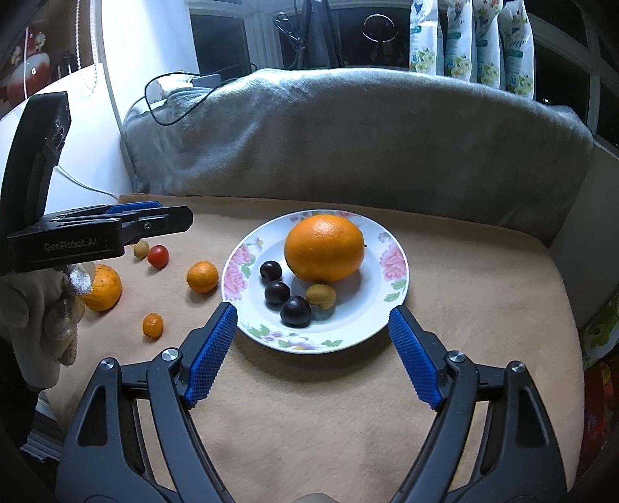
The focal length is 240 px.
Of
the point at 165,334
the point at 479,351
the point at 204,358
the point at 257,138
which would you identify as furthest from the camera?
the point at 257,138

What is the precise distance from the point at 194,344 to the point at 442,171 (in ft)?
0.92

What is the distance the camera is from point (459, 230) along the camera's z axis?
0.843 ft

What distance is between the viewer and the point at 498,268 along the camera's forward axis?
0.21m

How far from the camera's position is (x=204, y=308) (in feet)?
0.76

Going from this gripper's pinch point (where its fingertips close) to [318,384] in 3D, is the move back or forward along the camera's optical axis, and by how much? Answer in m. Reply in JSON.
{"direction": "forward", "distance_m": 0.034}

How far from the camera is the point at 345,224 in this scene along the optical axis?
0.21 m

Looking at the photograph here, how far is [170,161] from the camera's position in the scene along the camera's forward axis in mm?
356

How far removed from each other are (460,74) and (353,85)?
24.4 centimetres

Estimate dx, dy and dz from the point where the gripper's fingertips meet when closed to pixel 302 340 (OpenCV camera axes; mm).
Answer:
(-8, 36, 42)

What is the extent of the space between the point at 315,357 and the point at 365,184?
0.21 metres

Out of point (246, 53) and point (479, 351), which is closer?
point (479, 351)

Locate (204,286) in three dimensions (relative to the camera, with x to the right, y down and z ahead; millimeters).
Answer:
(-115, 45, 236)

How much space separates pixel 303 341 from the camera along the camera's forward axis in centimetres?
17.0

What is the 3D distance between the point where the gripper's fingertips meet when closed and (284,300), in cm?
9.5

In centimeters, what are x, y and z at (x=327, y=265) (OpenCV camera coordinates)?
(1.4, 1.7, 20.3)

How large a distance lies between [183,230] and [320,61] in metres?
1.04

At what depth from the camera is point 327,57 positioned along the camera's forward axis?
79.9 cm

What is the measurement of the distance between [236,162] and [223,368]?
0.832 ft

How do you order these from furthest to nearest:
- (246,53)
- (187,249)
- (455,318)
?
(246,53) → (187,249) → (455,318)

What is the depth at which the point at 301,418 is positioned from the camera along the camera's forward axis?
0.467 feet

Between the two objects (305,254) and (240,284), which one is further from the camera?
(240,284)

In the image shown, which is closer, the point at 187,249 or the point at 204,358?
the point at 204,358

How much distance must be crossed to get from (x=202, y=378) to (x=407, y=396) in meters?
0.15

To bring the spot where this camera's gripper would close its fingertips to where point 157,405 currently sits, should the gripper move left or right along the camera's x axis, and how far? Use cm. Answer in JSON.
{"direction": "left", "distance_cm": 4.5}

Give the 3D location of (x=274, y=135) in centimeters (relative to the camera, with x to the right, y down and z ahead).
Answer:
(-4.5, -13.2, 26.6)

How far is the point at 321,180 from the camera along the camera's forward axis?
0.29 meters
